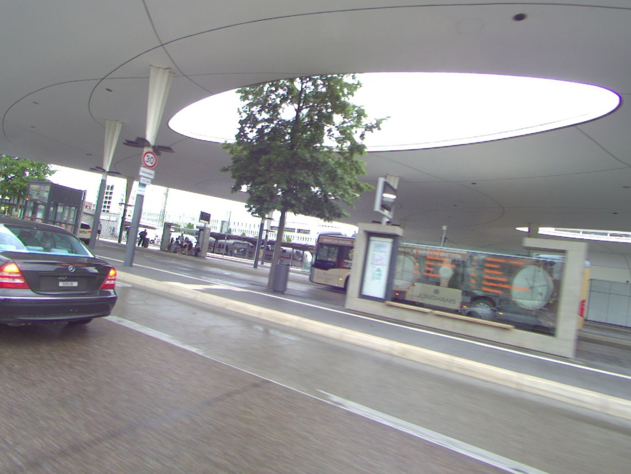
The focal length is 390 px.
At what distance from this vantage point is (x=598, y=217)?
2561 cm

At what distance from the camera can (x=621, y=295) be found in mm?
28372

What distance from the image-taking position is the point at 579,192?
21.1 m

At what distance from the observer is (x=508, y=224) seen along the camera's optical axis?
32.7 metres

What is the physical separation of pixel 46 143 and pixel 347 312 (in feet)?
98.6

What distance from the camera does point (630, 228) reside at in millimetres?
27371

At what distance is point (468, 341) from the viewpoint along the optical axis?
9132 millimetres

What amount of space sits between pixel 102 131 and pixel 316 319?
70.8 ft

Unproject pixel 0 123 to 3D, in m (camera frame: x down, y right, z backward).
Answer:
(-7.43, -21.36, -25.46)

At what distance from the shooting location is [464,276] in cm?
1703

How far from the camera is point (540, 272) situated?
51.7 ft

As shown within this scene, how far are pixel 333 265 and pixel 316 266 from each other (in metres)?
0.97

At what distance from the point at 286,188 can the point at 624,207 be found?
20.7 meters

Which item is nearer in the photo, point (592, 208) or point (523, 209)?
point (592, 208)

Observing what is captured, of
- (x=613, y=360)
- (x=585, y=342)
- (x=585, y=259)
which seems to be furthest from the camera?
(x=585, y=342)

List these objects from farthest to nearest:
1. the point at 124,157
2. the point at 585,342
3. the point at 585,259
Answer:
the point at 124,157
the point at 585,342
the point at 585,259

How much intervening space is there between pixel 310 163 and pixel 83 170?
1407 inches

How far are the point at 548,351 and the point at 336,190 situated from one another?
24.4 feet

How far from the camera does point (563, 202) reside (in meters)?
23.6

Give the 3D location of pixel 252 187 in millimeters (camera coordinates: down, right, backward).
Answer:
(-1694, -2270, -13870)

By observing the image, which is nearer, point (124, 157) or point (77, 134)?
point (77, 134)

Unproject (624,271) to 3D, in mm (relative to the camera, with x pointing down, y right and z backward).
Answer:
(3187, 29179, -38445)
